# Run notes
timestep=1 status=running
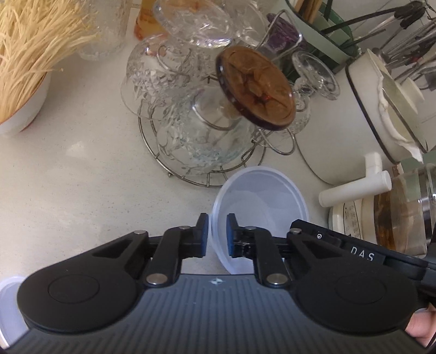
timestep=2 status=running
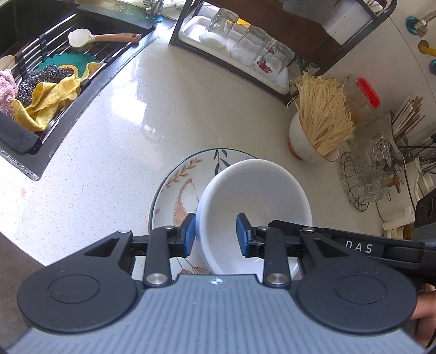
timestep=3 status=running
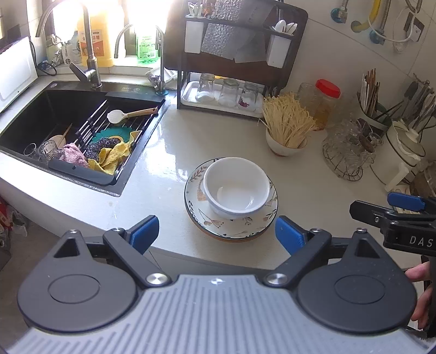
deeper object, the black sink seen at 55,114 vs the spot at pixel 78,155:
The black sink seen at 55,114.
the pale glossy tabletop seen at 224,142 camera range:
21.9 inches.
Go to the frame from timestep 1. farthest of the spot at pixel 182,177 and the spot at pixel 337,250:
The spot at pixel 182,177.
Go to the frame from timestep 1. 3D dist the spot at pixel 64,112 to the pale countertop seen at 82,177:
3.3 inches.
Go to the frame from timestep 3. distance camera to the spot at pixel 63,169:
16.5 inches.
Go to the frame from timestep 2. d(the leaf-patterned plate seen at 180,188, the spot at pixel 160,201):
1.2 inches.
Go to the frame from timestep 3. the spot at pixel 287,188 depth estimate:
19.3 inches.
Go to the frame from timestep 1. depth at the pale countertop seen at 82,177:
6.7 inches.
